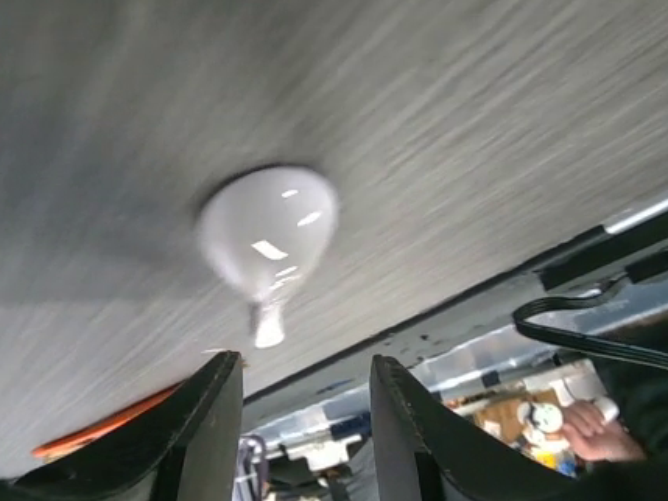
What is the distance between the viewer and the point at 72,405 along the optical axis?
239 millimetres

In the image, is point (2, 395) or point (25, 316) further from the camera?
point (2, 395)

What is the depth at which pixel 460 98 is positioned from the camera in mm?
97

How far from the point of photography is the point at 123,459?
7.9 centimetres

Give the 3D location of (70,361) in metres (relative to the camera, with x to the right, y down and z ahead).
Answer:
(-0.078, 0.033, 0.177)

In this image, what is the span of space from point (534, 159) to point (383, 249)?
4.7 centimetres

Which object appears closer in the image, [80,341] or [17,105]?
[17,105]

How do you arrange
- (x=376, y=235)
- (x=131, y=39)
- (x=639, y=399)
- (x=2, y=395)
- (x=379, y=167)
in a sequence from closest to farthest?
(x=131, y=39) < (x=379, y=167) < (x=376, y=235) < (x=2, y=395) < (x=639, y=399)

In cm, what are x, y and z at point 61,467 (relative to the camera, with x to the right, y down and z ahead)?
(-3.4, 2.7, 7.4)

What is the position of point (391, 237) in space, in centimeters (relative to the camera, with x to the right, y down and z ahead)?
(1.4, -0.3, 15.5)

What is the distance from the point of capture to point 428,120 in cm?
10.1

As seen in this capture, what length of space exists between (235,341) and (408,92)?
0.144 meters

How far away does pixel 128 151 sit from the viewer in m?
0.083

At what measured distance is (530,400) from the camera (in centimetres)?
95.8

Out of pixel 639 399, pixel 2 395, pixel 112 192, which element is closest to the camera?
pixel 112 192

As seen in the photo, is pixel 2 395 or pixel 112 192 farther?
pixel 2 395

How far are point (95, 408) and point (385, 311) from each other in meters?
0.135

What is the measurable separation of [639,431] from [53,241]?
3.265 ft

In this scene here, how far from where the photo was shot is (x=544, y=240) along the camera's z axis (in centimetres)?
21.0

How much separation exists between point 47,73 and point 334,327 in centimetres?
19.3

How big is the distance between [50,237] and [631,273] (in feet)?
0.774

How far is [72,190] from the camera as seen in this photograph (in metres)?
0.088

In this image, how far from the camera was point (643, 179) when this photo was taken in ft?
0.575
